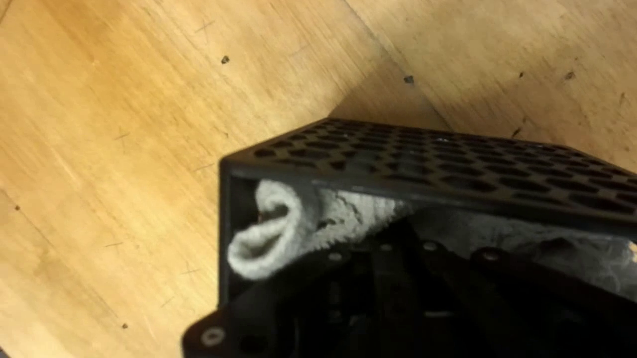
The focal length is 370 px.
[INFO] the spot at 312,254 depth value: 4.7 inches.
[INFO] depth reading for the spot at 503,107: 7.9 inches.
[INFO] depth at the spot at 90,174: 11.1 inches.
